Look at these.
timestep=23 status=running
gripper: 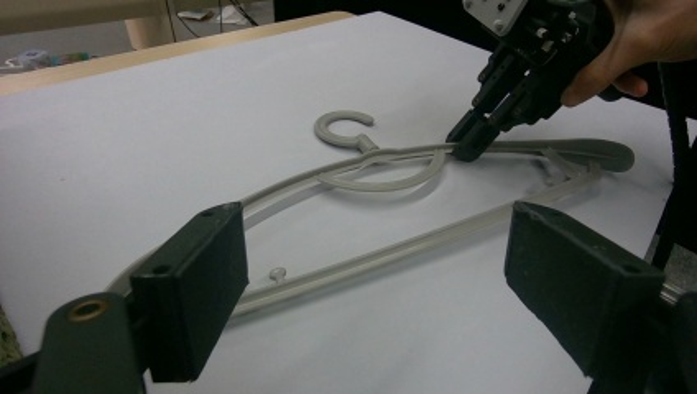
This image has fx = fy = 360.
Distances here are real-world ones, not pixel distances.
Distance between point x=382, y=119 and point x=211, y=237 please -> Roughly 31.9cm in a straight line.
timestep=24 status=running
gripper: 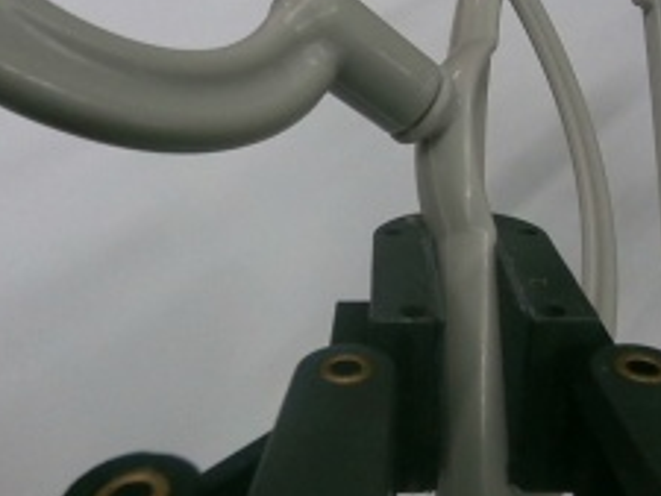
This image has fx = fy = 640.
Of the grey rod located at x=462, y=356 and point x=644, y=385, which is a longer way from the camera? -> It's the grey rod located at x=462, y=356.
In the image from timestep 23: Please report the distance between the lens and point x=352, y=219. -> Depth: 26.5cm.
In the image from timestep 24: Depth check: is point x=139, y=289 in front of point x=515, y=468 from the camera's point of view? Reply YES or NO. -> NO
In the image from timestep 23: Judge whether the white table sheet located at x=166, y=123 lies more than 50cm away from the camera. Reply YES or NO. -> NO
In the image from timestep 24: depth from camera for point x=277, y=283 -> 27.9cm, roughly.
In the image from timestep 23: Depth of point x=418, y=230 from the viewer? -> About 26.4cm from the camera.
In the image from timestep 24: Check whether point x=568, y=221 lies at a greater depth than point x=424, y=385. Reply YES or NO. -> YES
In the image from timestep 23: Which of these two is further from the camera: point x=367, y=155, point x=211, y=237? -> Point x=367, y=155 lies farther out.
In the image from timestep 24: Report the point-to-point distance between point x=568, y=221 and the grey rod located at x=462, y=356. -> Estimated: 25.2cm.
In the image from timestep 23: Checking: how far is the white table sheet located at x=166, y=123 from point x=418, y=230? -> About 24.6cm, straight-line.
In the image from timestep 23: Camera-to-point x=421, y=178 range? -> Depth: 30.4cm.
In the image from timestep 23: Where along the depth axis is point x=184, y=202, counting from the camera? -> About 25.8cm.
